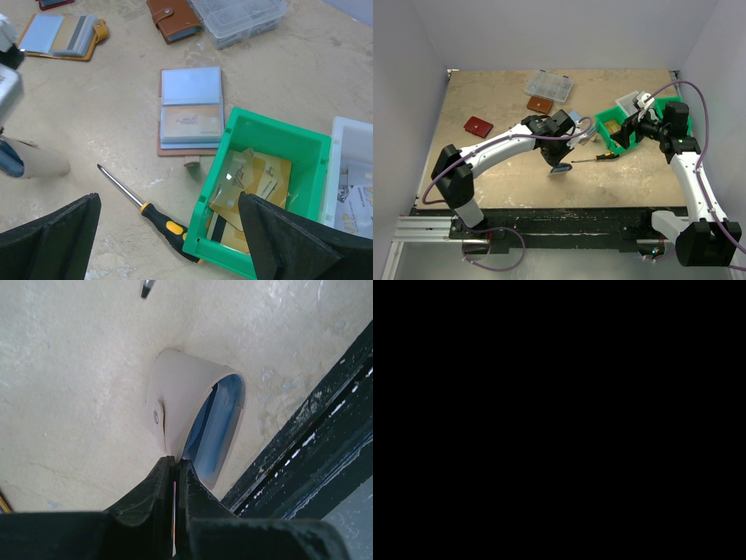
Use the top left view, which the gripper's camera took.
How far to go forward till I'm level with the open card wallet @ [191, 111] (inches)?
9 in

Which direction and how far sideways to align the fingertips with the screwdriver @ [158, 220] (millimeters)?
left: 16 mm

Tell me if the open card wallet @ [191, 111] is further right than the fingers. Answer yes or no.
yes

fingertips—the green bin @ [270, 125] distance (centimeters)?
20 cm

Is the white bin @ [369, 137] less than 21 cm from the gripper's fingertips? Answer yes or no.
no

